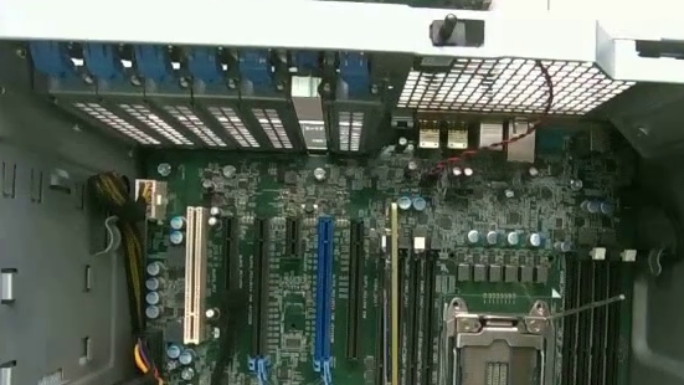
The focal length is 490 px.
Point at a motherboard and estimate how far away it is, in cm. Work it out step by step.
Position in the image: (273, 271)
Edge pixels: (148, 322), (628, 292)
Size in pixels = √((628 - 148)² + (322 - 292)²) = 481 px
Actual size ≈ 32.0 cm
Distance = focal length × actual size / size in pixels = 490 × 32.0 / 481 = 32.6 cm
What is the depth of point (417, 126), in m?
0.306
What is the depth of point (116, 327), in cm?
29.4
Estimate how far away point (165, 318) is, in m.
0.318
